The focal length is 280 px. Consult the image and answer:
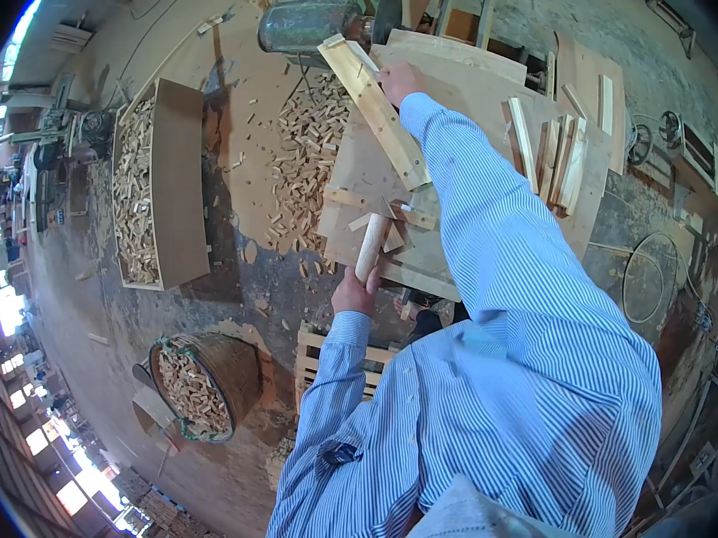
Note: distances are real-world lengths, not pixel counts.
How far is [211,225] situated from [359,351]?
1624 millimetres

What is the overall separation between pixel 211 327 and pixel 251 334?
0.374m

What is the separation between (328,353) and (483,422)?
15.02 inches

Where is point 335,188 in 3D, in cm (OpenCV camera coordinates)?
(-5.1, -17.6, 58.3)

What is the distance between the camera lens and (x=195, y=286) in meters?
1.884

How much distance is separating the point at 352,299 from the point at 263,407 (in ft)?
6.400

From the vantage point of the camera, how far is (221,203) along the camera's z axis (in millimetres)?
1654

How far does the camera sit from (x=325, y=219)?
622mm

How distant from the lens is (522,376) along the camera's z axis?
0.638ft

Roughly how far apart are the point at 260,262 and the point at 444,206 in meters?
1.501

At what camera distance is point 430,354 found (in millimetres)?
438

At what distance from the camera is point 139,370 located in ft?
6.052

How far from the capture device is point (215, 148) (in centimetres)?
156.5

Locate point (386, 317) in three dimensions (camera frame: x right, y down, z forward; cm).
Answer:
(15.4, 27.7, 155.7)

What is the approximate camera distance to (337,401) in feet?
1.426

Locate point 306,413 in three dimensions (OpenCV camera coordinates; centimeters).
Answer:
(-9.1, 24.6, 41.9)

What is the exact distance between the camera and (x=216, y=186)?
5.345 ft
